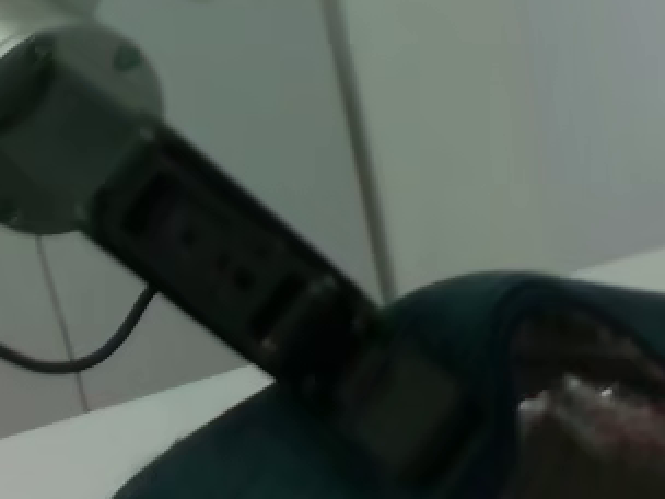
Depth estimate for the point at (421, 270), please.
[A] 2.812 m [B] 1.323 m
B

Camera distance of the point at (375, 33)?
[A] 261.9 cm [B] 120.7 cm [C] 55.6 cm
B

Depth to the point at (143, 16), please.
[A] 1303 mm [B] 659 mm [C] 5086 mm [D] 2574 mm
A

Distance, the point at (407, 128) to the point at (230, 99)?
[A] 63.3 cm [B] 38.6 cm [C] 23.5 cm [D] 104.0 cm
C

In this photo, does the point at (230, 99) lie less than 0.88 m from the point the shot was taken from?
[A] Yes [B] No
B

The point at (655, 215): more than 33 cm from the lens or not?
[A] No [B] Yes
B

